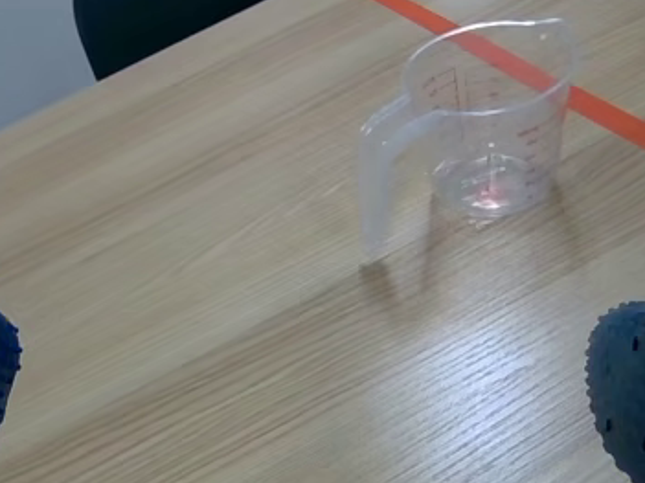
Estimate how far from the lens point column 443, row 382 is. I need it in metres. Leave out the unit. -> 0.365
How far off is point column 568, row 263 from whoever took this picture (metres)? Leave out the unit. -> 0.406
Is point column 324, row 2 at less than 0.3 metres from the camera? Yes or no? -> no
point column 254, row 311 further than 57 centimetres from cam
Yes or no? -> no
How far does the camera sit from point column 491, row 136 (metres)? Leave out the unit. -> 0.396
